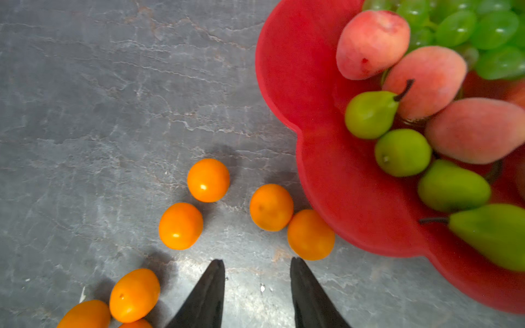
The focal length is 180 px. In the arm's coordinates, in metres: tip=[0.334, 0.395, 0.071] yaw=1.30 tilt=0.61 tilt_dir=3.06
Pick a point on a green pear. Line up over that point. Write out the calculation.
Green pear: at (452, 189)
Going straight down, the gripper lands at: (267, 239)
Error right in the image ≈ 0.112 m
Error up in the image ≈ 0.038 m
Image right, in the arm's axes = (cos(yaw), sin(yaw)) = (cos(1.30), sin(1.30)) = (0.267, 0.964)
Image up, in the arm's axes = (-sin(yaw), cos(yaw)) = (-0.964, 0.267)
Move = error right × image right + error up × image up = 0.112 × (0.267, 0.964) + 0.038 × (-0.964, 0.267) = (-0.007, 0.118) m
Target = tip + move = (0.334, 0.395) + (-0.007, 0.118) = (0.327, 0.513) m
Distance to move = √((-0.007)² + 0.118²) = 0.118 m
Lined up to begin with (within 0.02 m)? 0.118 ≥ 0.02, so no
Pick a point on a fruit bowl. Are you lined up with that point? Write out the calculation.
Fruit bowl: at (369, 204)
Going straight down, the gripper lands at: (267, 239)
Error right in the image ≈ 0.064 m
Error up in the image ≈ 0.030 m
Image right, in the arm's axes = (cos(yaw), sin(yaw)) = (cos(1.30), sin(1.30)) = (0.267, 0.964)
Image up, in the arm's axes = (-sin(yaw), cos(yaw)) = (-0.964, 0.267)
Move = error right × image right + error up × image up = 0.064 × (0.267, 0.964) + 0.030 × (-0.964, 0.267) = (-0.012, 0.070) m
Target = tip + move = (0.334, 0.395) + (-0.012, 0.070) = (0.322, 0.465) m
Distance to move = √((-0.012)² + 0.070²) = 0.071 m
Lined up (within 0.02 m)? 0.071 ≥ 0.02, so no
